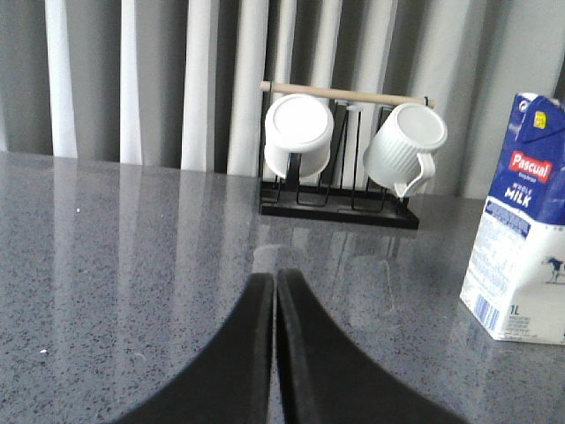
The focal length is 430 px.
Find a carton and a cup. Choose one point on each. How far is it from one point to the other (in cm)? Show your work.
Carton: at (513, 291), depth ≈ 35.3 cm
Cup: at (399, 163), depth ≈ 55.3 cm
Difference in the image plane ≈ 12.2 cm
Depth difference = 55.3 − 35.3 = 20.0 cm
Distance = √(difference in the image plane² + depth difference²) = √(12.2² + 20.0²) = 23.4 cm
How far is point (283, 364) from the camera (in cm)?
8.5
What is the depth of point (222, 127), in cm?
77.3
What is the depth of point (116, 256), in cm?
43.3
